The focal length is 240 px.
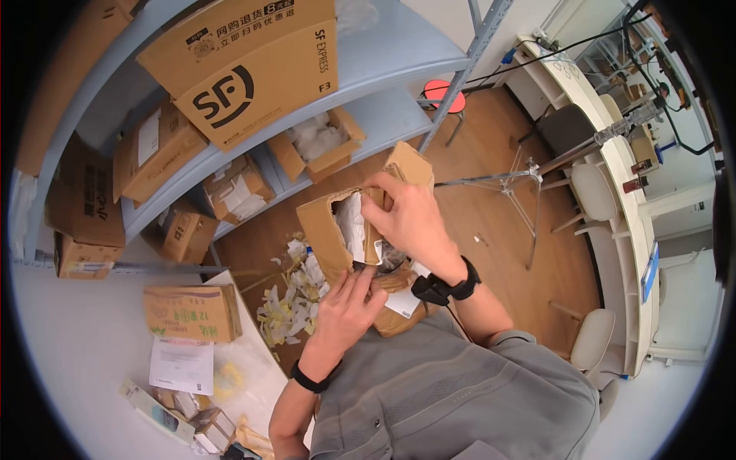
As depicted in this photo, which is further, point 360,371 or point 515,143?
point 515,143

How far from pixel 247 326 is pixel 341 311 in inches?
24.48

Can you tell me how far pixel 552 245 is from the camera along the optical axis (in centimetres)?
154.6

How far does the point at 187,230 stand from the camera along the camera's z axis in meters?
0.651

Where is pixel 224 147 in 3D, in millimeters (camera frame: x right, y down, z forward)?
(-312, -173, 411)

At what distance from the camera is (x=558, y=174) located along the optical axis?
57.39 inches

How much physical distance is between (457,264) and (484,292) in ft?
0.257

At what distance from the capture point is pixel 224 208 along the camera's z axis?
682mm

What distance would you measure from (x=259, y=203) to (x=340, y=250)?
56.3cm

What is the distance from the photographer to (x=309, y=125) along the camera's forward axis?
753 millimetres

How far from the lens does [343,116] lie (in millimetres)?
730

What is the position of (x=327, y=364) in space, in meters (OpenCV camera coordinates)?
(-0.067, 0.211, 0.319)

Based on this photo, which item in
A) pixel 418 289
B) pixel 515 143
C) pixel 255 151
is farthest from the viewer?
pixel 515 143

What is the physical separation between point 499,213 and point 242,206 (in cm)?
160.9

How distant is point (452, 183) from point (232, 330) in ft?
5.228

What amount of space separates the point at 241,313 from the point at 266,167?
57.6 centimetres

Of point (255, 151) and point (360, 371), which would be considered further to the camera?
point (255, 151)

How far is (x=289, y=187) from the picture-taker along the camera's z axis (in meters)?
0.862

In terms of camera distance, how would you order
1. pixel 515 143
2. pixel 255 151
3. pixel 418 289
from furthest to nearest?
pixel 515 143 → pixel 255 151 → pixel 418 289

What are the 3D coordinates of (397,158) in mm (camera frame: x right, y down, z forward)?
(46, -122, 397)

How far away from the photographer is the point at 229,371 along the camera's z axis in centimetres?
62.2

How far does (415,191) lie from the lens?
0.282 m
